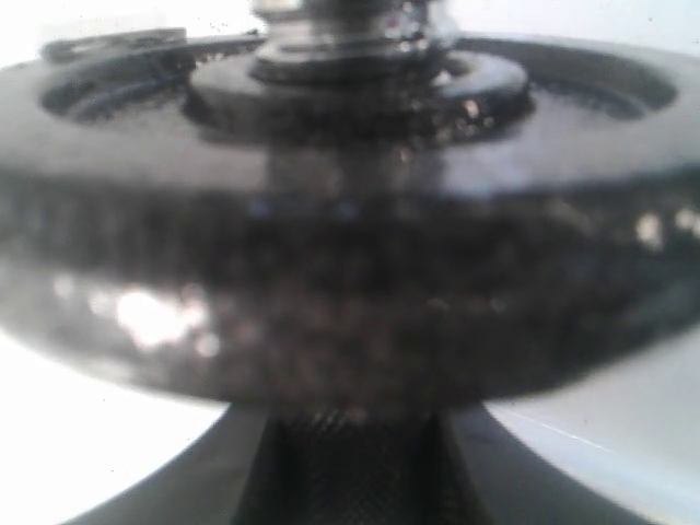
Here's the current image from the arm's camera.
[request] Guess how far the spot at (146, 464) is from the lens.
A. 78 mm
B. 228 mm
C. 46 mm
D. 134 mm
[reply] B
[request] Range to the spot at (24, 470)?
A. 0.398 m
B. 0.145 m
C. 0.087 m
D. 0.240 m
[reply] D
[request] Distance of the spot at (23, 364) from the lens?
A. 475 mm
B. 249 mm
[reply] B
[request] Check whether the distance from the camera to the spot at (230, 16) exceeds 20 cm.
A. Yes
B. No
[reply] A
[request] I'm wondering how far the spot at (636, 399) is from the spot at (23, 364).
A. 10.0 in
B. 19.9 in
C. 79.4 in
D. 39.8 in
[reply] A
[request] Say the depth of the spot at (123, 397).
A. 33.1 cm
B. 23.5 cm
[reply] B
